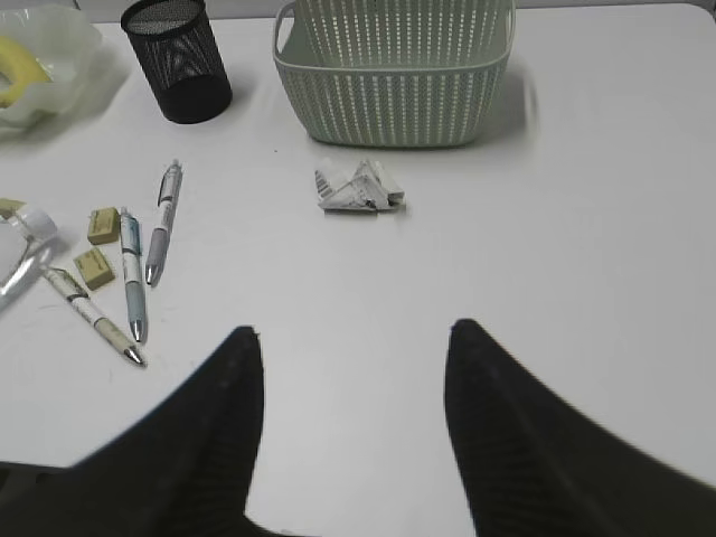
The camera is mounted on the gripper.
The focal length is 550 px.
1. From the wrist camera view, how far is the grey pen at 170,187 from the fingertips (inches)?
16.9
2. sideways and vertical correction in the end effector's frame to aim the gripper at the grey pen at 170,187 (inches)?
left 6.4 and down 3.4
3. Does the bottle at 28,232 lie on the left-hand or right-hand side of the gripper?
left
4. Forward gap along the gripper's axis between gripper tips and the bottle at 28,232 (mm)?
335
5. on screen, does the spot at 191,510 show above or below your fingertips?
below
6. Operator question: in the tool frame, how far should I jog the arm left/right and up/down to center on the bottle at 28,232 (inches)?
left 10.5 and down 4.2
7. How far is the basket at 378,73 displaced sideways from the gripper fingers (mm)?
right 26
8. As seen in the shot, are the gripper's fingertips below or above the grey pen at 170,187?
below
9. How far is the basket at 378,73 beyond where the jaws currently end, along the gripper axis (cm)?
35.9
